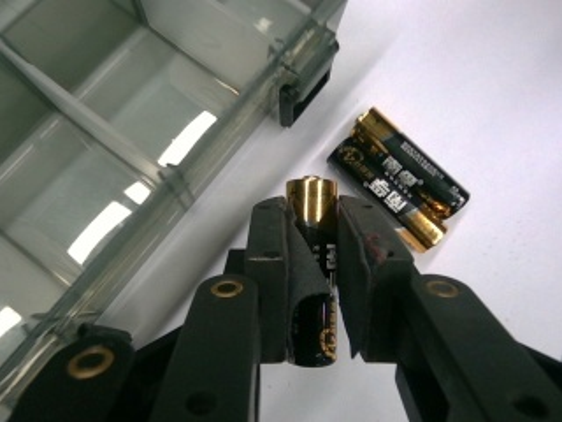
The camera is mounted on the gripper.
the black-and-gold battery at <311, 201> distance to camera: 9.3 centimeters
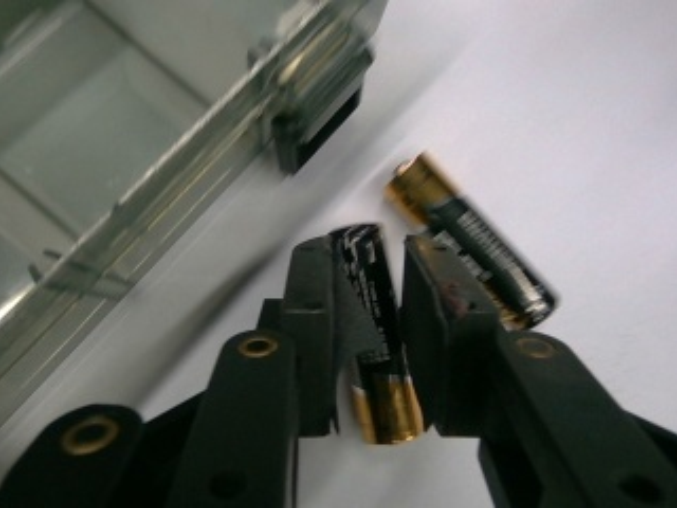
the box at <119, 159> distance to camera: 11.1 centimeters
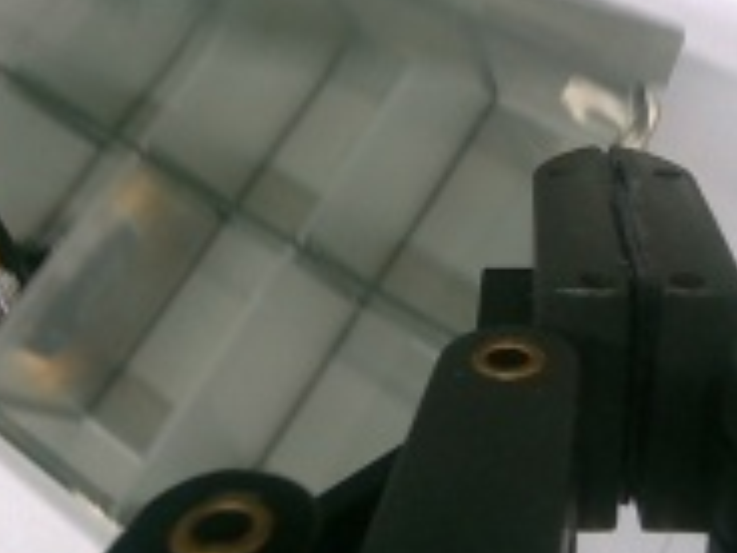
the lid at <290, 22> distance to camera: 25.0 centimeters
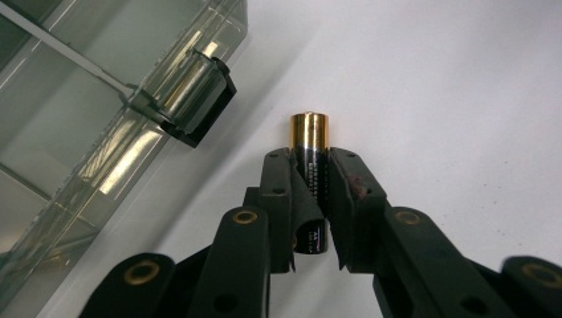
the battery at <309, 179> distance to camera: 9.4 centimeters
